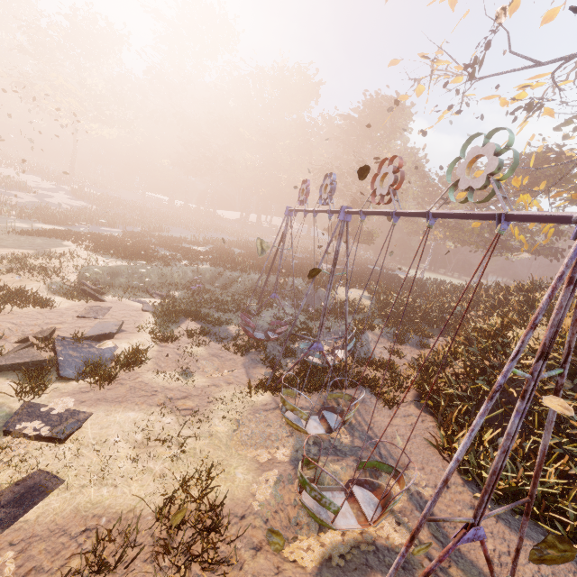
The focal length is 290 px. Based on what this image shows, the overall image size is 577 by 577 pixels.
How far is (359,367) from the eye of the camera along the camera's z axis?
12820mm

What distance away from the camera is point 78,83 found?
44.1 m

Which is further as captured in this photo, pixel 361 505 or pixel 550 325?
pixel 361 505

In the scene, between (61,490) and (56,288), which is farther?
(56,288)

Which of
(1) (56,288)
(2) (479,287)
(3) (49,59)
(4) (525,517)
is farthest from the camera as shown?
(3) (49,59)

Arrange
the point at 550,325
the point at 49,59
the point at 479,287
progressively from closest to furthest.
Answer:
the point at 550,325
the point at 479,287
the point at 49,59

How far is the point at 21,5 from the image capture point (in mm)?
73438

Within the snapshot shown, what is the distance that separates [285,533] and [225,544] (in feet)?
4.65

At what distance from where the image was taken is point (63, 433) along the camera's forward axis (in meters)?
6.32

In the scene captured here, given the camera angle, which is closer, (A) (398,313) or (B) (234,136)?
(A) (398,313)

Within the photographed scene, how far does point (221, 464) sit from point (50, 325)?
9.38 m

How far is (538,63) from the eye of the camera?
1286cm

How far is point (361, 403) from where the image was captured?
32.8 ft

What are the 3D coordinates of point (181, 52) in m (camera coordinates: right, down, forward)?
(-20.78, -45.86, 56.12)

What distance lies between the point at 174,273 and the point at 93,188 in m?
46.3

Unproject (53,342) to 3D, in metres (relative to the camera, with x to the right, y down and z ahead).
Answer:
(-8.11, 1.85, 9.96)

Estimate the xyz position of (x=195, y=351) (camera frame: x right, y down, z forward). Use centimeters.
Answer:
(-367, 246, 1134)

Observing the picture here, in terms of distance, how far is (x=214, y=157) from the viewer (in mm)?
53188

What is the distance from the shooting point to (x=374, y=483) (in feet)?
20.8

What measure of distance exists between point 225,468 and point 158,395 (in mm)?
3100

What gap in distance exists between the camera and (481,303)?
19.6 meters

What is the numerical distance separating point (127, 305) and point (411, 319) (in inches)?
682

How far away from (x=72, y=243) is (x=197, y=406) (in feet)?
69.0
